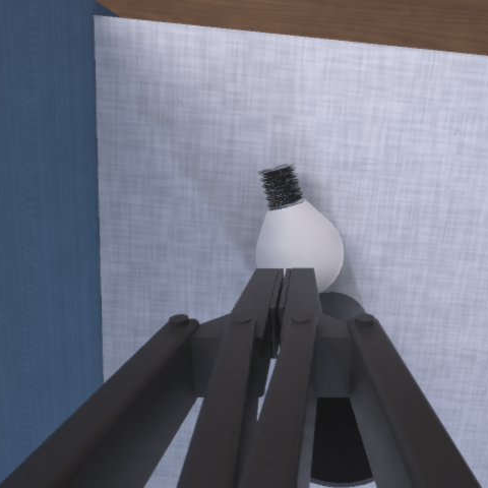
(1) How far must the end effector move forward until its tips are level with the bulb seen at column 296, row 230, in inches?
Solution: That'd be 4.3in.
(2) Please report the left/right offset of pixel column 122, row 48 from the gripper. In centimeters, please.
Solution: Something like 11.7cm to the left.
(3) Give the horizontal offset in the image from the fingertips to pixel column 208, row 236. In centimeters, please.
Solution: 6.7cm to the left, approximately.
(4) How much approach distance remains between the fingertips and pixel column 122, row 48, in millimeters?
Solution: About 160mm along the axis.
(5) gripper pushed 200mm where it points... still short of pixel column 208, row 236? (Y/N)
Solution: N
